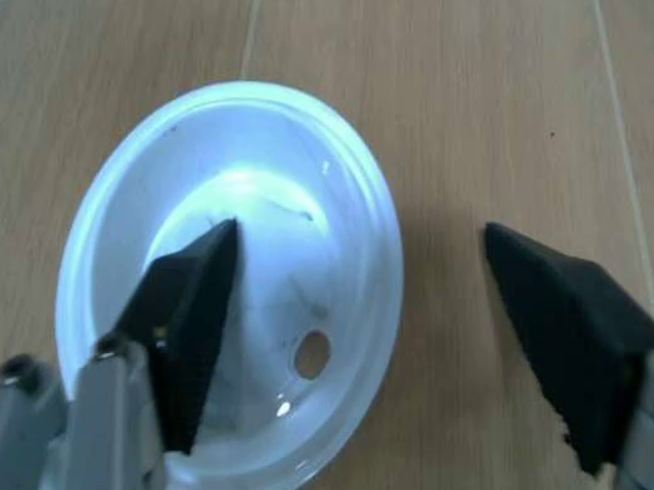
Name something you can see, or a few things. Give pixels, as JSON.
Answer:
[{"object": "disc", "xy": [263, 189]}]

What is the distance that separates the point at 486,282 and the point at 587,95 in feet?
0.214

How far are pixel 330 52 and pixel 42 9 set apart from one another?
0.109 m

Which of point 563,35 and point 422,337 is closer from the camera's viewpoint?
point 422,337

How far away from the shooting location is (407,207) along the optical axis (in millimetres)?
126

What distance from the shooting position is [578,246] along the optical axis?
12.1cm

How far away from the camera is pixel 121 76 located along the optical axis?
0.138 metres

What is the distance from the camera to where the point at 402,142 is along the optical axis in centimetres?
13.1

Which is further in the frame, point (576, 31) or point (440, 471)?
point (576, 31)

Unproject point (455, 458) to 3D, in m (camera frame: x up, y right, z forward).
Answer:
(-0.042, 0.034, 0.106)

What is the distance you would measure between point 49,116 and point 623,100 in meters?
0.196

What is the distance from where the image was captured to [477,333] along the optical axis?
0.377 ft

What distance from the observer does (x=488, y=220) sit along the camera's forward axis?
0.124m

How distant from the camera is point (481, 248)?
0.400ft

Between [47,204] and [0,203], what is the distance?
0.049 feet

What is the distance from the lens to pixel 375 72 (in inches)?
5.46

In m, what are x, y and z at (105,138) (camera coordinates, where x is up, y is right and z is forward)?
(0.027, -0.074, 0.132)
